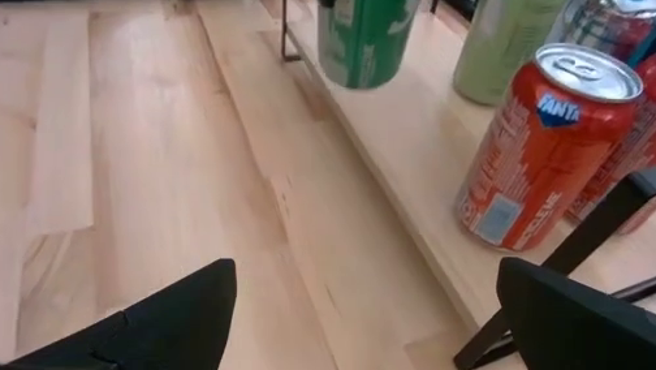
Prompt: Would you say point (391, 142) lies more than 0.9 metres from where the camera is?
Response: no

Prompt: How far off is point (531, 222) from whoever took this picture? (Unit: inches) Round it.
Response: about 10 inches

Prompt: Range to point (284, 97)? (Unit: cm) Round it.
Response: about 47 centimetres

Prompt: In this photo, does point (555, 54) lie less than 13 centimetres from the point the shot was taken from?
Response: no

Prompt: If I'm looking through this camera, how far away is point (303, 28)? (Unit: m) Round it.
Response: about 0.48 metres

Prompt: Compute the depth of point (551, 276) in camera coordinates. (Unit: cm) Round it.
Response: about 9 centimetres

